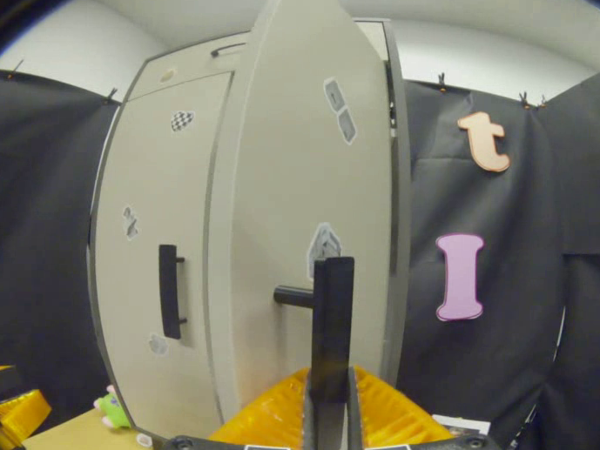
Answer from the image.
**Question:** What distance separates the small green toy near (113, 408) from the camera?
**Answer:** 48.9 cm

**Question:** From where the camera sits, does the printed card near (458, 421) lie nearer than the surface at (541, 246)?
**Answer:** Yes

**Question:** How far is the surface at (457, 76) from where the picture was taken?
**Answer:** 90.9 cm

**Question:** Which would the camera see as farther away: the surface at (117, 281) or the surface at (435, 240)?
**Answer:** The surface at (435, 240)

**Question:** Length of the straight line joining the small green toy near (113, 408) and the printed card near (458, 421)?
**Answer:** 95.8 cm

